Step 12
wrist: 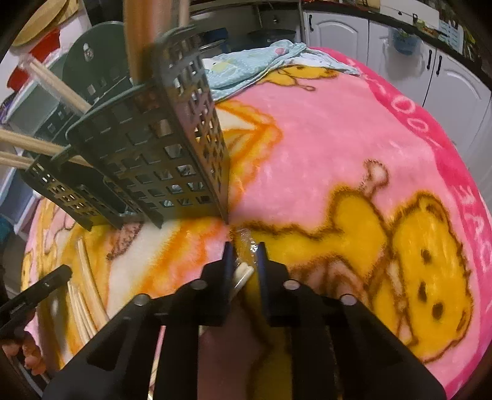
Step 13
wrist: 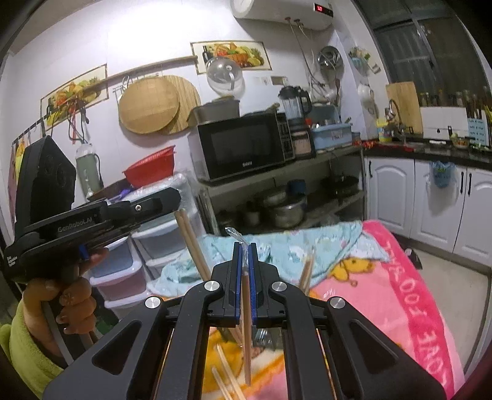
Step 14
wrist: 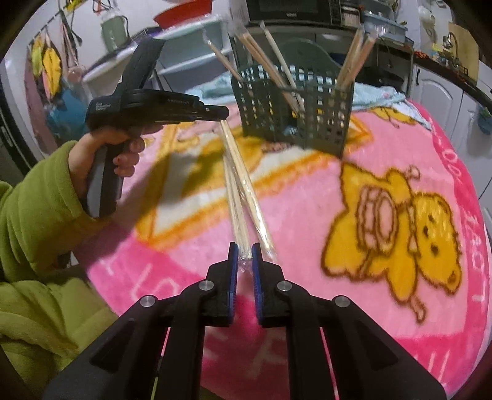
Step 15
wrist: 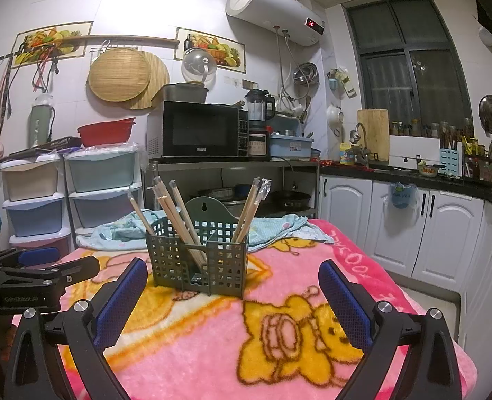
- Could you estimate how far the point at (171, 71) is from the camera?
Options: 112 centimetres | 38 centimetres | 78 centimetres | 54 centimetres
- 112 centimetres
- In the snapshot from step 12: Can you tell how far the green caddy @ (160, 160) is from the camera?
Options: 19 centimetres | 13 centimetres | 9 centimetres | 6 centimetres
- 9 centimetres
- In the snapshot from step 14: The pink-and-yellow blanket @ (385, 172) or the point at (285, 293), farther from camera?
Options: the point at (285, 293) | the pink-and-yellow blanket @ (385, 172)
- the pink-and-yellow blanket @ (385, 172)
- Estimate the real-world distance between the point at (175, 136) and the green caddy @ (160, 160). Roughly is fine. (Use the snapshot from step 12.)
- 2 centimetres
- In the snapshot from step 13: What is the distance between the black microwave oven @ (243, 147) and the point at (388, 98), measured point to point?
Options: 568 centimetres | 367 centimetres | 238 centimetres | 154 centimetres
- 154 centimetres
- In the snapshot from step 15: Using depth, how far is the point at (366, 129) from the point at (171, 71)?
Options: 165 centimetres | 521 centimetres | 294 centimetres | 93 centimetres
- 165 centimetres
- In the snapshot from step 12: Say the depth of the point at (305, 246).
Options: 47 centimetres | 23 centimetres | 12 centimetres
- 12 centimetres
